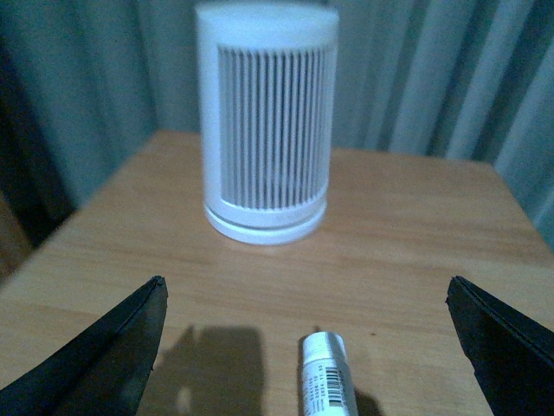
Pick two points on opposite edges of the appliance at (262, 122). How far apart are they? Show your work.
Physical span ≈ 10.9 cm
Edges: (201, 122), (331, 122)
Span in the image = 331 − 201 = 130 px
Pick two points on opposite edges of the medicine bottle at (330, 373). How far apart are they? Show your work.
Physical span ≈ 2.9 cm
Edges: (301, 375), (350, 372)
Span in the image = √((350 − 301)² + (375 − 372)²) = 49 px
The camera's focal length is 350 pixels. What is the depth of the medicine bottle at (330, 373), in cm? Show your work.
Depth = focal length × physical span / span in the image = 350 × 2.9 / 49 = 20.7 cm
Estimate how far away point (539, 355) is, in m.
0.07
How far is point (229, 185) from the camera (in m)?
0.29
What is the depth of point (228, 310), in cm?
25.5
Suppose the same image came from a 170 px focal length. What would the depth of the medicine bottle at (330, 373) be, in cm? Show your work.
Depth = focal length × physical span / span in the image = 170 × 2.9 / 49 = 10.1 cm
